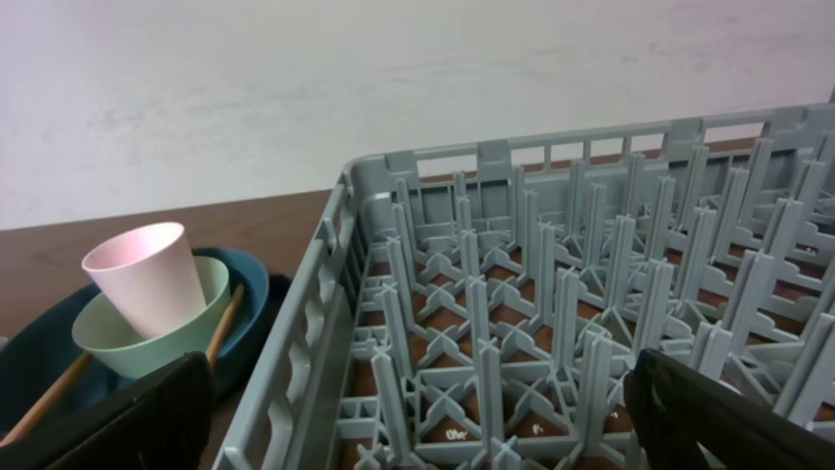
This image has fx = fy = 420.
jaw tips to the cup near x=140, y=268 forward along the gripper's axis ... 20.0 centimetres
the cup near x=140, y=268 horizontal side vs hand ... left
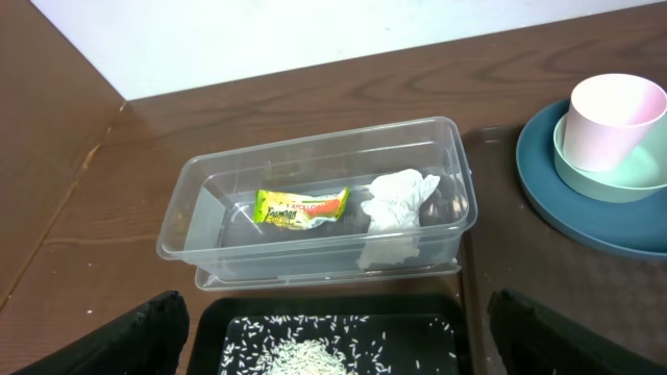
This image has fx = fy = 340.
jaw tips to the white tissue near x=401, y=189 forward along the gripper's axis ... 28.4 centimetres
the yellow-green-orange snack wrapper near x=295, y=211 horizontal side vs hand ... left
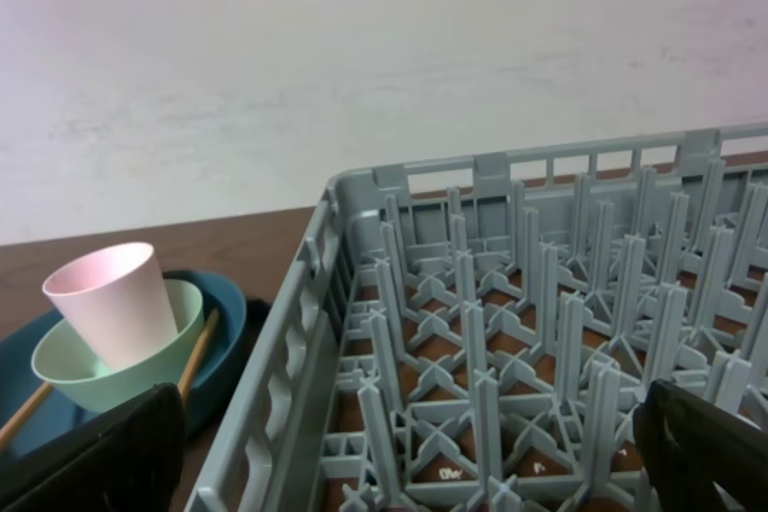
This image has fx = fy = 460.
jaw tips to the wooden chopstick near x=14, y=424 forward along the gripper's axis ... 13.7 centimetres
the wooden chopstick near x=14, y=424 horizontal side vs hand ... left
